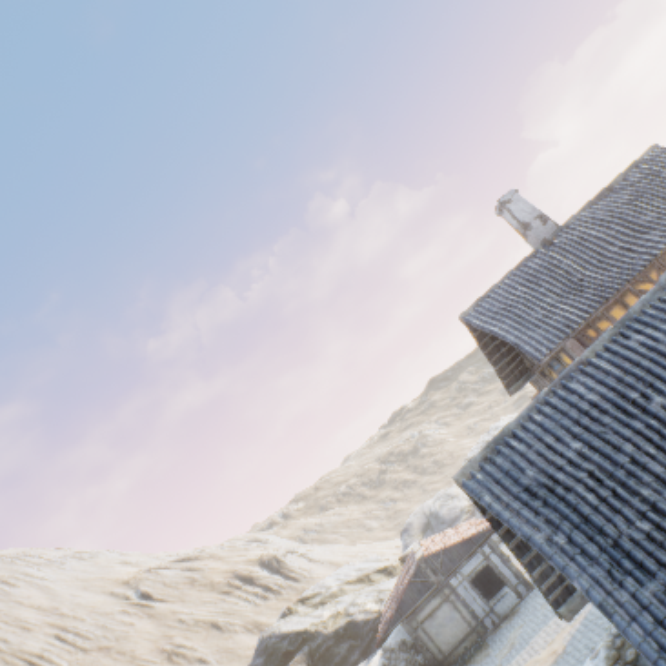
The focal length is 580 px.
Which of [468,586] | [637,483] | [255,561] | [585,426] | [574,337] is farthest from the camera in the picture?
[255,561]

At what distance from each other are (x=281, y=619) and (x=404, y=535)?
48.1 ft

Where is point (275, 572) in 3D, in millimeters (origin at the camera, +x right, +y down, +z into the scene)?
(-6494, 28010, 71127)

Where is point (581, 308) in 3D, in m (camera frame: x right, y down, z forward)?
(7.65, -0.81, 17.44)

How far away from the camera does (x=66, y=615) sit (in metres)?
69.3

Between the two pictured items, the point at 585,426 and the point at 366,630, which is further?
the point at 366,630

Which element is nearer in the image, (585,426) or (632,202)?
(585,426)

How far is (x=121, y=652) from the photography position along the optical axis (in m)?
61.4

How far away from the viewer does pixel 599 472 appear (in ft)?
26.3

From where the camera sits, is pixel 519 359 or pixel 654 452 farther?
pixel 519 359

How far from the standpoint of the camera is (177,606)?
68.7 meters

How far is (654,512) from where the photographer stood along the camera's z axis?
7330 mm

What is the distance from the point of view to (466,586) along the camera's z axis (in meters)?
28.2

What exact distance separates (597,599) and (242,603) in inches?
2621

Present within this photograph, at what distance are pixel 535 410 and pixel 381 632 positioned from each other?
23730 millimetres

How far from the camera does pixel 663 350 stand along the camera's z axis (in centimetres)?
872

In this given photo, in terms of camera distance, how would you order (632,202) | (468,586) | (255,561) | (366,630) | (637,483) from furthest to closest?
(255,561) → (366,630) → (468,586) → (632,202) → (637,483)

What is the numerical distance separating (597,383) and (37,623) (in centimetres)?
7570

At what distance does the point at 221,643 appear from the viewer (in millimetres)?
60228

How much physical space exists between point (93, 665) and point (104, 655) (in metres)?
1.55

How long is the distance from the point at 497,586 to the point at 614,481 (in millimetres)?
28604

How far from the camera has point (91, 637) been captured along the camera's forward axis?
6422 centimetres

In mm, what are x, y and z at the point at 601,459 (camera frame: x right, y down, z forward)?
(3805, 1751, 8144)
